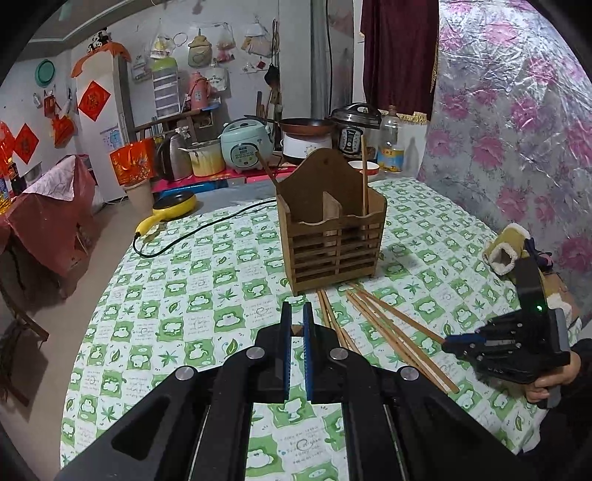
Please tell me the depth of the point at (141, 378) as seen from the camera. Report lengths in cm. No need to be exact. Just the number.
21
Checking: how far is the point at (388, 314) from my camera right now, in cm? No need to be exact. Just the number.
30
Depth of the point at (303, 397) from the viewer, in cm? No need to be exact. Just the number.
21
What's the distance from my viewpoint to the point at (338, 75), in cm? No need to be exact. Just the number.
179
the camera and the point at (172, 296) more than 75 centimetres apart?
No
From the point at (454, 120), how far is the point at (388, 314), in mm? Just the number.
707
